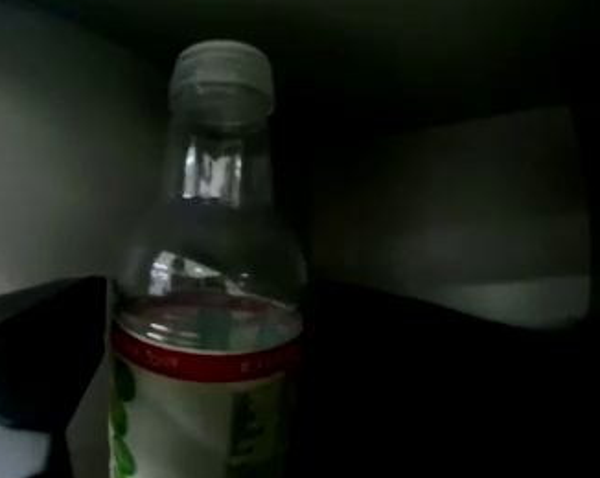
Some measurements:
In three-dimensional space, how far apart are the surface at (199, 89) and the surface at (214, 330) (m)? 0.069 m
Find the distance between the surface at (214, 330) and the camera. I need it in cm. 7.1 cm
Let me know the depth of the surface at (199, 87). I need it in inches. 2.8 in
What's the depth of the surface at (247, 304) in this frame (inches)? 3.0 in
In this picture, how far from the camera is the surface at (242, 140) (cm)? 8.1 cm
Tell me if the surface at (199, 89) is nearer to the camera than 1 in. no
